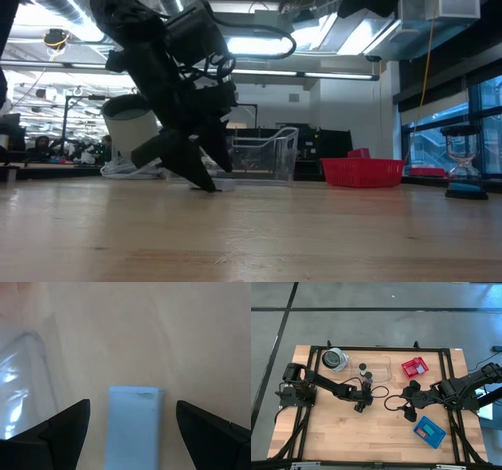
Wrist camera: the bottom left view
Input: What's the depth to the pale-blue block near 134,424?
a: 0.107 meters
b: 0.062 meters
c: 0.186 meters
Output: a
Input: Between the surface at 76,408 and the surface at 121,292, what's closest to the camera?
a: the surface at 121,292
b: the surface at 76,408
Output: b
Input: Kindly provide the distance between the surface at 121,292 and the pale-blue block near 134,424.
a: 0.102 meters
b: 0.186 meters
c: 0.055 meters
Output: a
Input: Compute the depth of the surface at 136,428 in camera coordinates.
a: 0.106 meters
b: 0.075 meters
c: 0.052 meters
Output: a
